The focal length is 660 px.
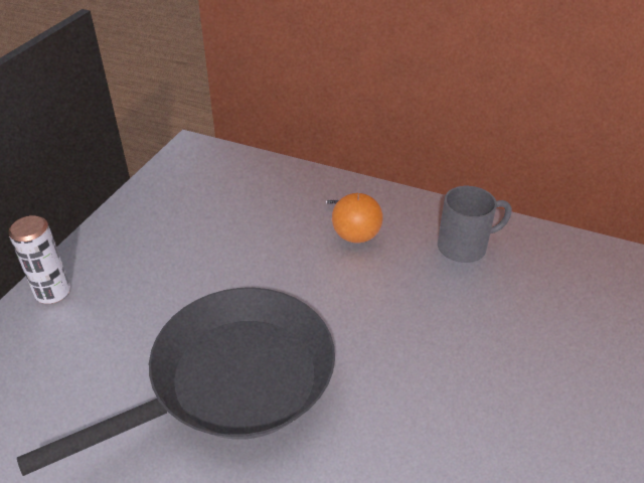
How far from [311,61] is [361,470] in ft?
2.567

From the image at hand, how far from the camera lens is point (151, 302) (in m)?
0.977

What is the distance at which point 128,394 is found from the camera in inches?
33.68

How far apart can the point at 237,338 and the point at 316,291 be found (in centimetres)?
14.5

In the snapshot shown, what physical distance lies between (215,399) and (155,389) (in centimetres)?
8.2

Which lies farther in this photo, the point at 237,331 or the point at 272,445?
the point at 237,331

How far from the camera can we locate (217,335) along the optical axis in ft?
3.037

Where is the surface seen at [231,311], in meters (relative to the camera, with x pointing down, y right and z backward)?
(0.100, -0.129, -0.941)

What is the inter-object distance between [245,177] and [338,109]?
0.246 m

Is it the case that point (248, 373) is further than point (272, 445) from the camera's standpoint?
Yes

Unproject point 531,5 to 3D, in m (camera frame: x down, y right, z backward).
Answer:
(-0.366, 0.325, -1.043)

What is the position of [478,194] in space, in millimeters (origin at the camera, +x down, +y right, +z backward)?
(-73, 242, -1041)

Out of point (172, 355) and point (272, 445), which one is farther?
point (172, 355)

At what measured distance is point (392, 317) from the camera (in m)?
0.959

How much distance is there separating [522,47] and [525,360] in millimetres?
512

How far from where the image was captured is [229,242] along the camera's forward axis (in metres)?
1.078

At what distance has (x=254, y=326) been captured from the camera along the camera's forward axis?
939 mm

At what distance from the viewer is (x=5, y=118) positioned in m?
1.124

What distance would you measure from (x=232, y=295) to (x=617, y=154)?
693 millimetres

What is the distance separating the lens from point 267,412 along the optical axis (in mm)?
834

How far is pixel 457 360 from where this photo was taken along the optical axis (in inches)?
35.52
